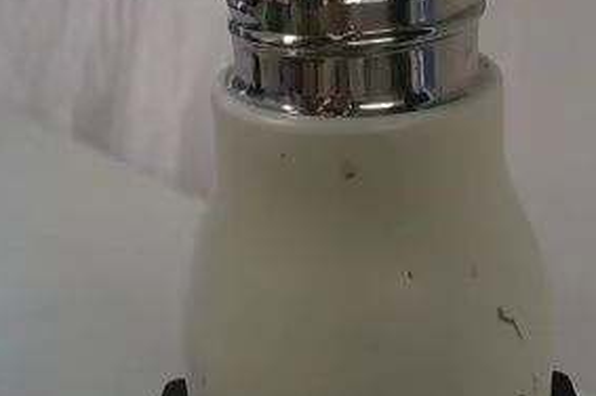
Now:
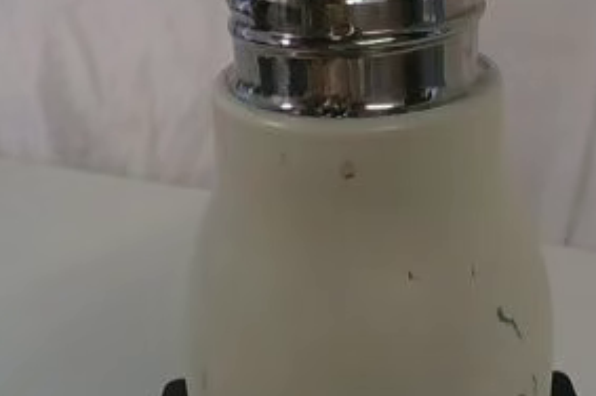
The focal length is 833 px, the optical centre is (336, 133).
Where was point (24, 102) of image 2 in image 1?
[166, 118]
